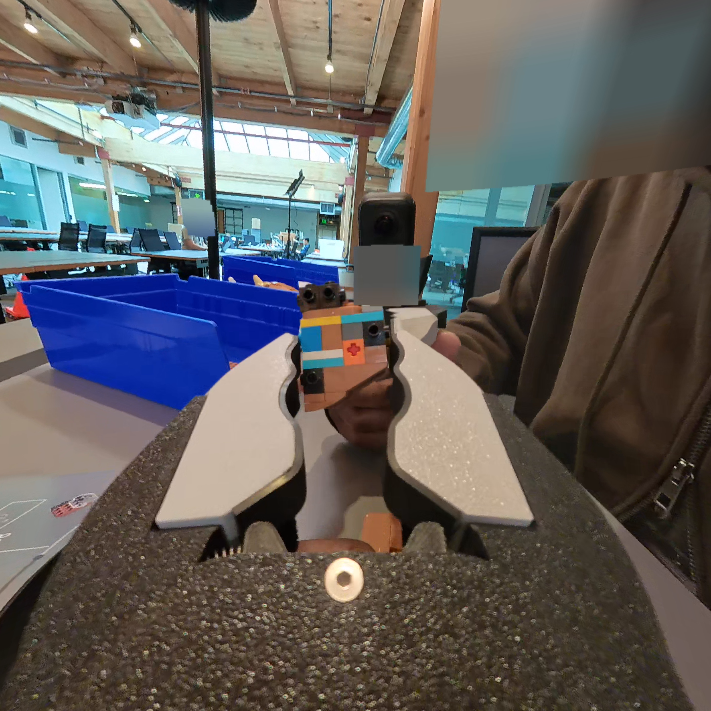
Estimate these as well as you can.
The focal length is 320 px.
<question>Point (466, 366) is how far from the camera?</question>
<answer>34.7 centimeters</answer>
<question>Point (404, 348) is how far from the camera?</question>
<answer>11.5 centimeters</answer>
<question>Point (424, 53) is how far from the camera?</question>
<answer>154.4 centimeters</answer>
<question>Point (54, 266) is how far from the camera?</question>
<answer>189.0 centimeters</answer>
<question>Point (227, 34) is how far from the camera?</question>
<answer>412.7 centimeters</answer>
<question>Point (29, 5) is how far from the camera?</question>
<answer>362.6 centimeters</answer>
